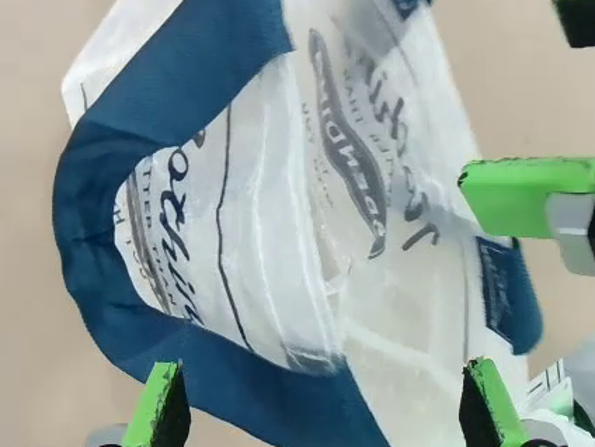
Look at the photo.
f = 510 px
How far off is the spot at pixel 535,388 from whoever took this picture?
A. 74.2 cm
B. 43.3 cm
A

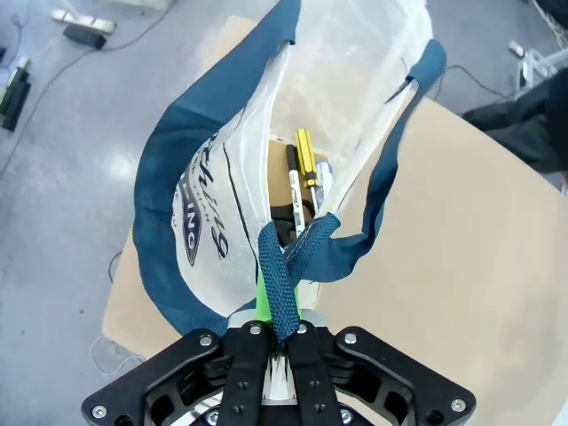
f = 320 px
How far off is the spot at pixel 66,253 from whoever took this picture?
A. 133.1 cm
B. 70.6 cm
A

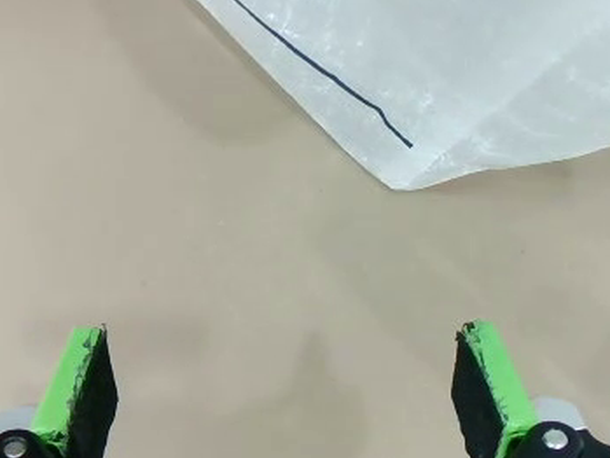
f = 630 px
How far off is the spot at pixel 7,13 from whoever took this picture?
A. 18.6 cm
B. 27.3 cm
B

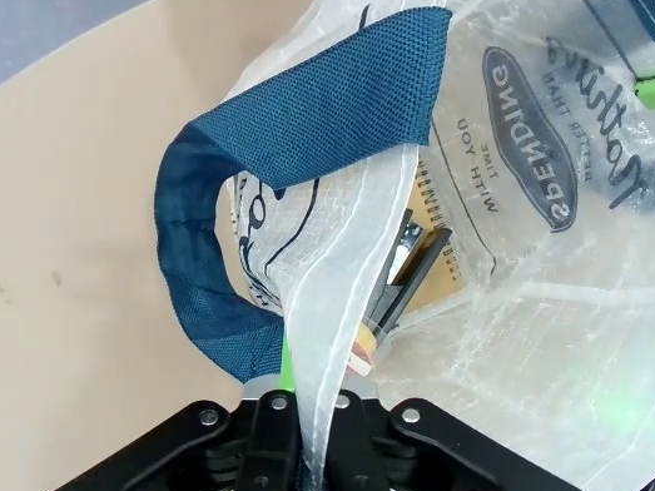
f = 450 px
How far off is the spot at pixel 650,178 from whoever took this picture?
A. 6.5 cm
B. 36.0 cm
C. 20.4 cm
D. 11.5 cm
C

